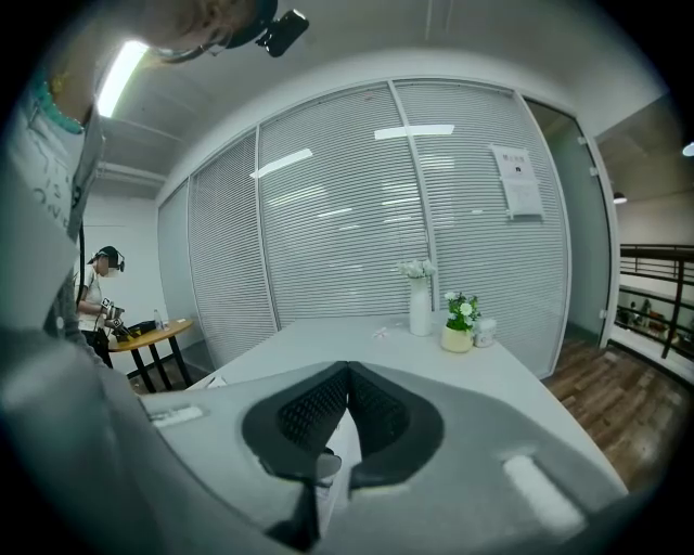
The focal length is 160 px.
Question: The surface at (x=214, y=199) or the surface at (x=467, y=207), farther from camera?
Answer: the surface at (x=214, y=199)

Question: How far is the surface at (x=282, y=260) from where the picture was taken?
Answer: around 1.091 metres

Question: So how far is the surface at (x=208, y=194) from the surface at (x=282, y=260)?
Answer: around 1.145 metres

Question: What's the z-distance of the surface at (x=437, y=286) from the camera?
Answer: around 0.869 metres

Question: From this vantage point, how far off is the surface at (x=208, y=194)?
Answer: around 1.213 metres

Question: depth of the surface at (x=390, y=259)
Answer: around 0.934 metres

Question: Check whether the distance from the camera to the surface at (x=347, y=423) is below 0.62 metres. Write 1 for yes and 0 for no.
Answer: 1

